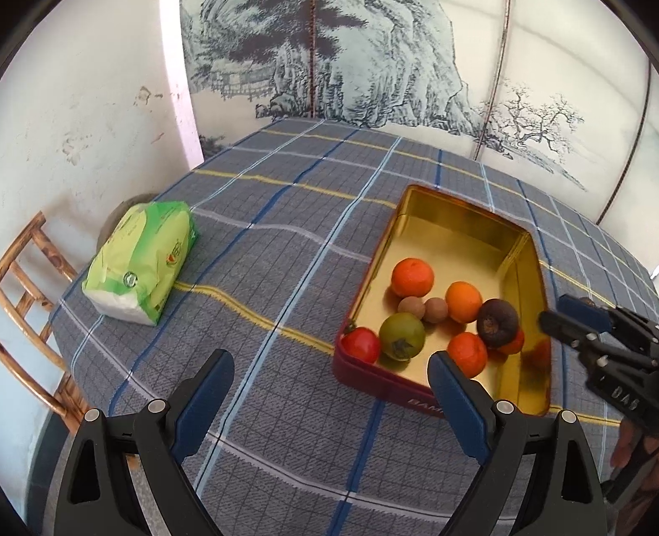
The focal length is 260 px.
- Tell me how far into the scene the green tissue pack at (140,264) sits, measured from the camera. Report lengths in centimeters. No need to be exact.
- 19 centimeters.
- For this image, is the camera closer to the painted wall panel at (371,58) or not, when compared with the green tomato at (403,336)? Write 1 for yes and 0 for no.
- 0
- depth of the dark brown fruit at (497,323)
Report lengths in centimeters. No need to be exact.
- 17 centimeters.
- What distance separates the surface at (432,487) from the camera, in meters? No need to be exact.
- 0.12 meters.
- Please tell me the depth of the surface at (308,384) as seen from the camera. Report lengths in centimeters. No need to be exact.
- 18 centimeters.
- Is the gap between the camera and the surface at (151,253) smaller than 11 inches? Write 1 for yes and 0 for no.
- 1
